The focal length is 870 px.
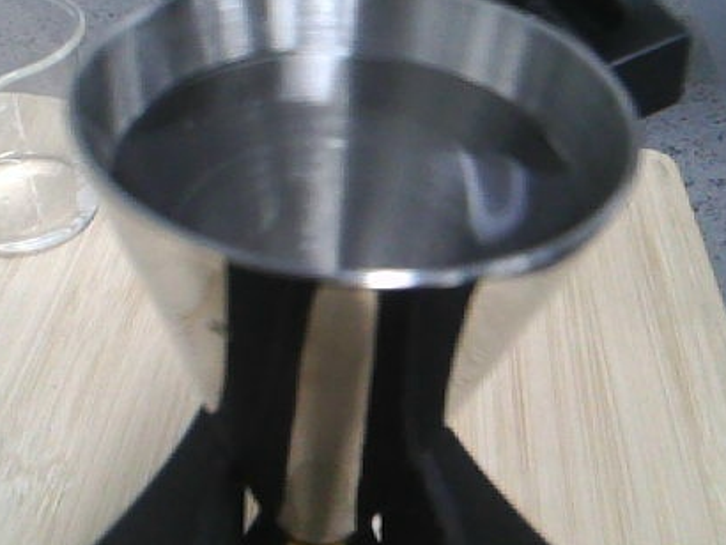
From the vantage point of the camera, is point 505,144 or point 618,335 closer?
point 505,144

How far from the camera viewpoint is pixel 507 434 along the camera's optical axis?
21.2 centimetres

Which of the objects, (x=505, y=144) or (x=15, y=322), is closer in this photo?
(x=505, y=144)

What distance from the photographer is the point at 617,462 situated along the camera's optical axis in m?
0.209

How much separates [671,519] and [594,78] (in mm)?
149

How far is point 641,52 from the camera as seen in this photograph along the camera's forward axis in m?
0.168

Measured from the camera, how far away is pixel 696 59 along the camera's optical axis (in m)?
0.387

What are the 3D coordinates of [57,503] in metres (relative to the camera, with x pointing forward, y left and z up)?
(0.190, 0.066, -0.050)

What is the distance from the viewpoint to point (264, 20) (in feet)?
0.283

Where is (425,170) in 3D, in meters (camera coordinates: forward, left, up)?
(0.091, -0.007, 0.011)

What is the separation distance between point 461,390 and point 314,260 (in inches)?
0.94

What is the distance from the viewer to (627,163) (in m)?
0.069

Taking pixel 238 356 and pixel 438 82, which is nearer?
pixel 238 356

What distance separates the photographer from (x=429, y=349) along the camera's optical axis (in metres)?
0.064

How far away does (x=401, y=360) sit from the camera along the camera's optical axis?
64mm

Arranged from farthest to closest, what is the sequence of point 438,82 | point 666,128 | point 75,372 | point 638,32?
point 666,128 → point 75,372 → point 638,32 → point 438,82

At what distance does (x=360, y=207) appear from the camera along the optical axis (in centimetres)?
9.3

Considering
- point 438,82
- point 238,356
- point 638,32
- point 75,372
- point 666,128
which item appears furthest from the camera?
point 666,128

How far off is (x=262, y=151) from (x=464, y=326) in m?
0.037

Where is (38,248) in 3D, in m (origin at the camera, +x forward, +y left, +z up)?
(0.244, 0.092, 0.007)

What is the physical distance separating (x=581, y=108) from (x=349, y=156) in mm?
25

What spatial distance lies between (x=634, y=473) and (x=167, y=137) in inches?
6.24

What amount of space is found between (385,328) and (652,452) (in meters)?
0.170
